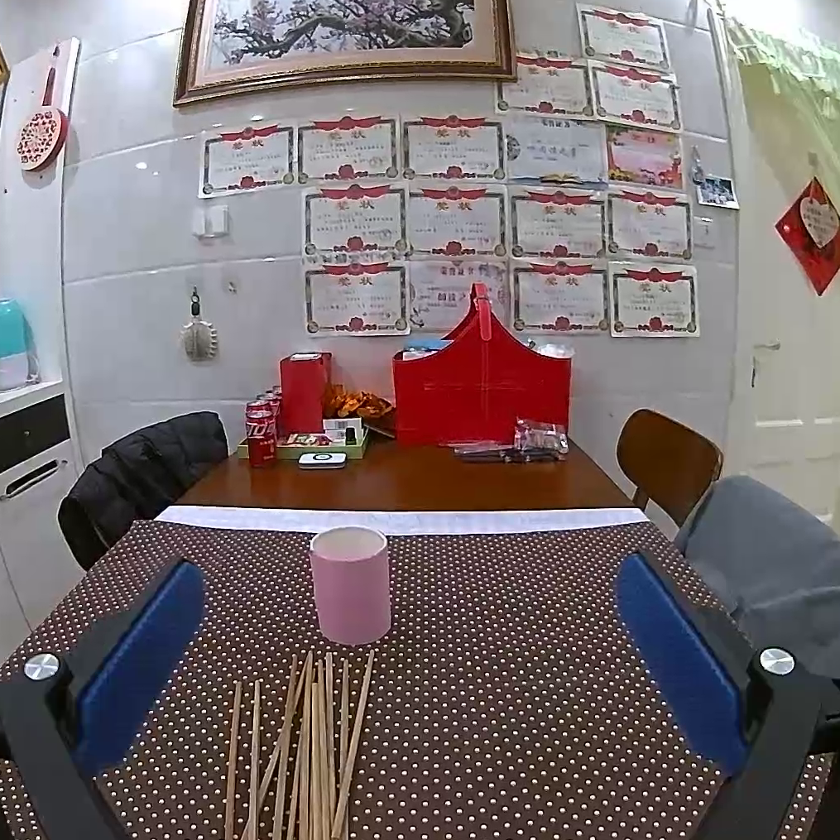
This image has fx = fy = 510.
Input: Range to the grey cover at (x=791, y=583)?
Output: 49.6 centimeters
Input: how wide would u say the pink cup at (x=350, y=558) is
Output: 7.7 centimeters
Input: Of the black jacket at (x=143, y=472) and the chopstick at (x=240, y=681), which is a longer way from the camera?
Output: The black jacket
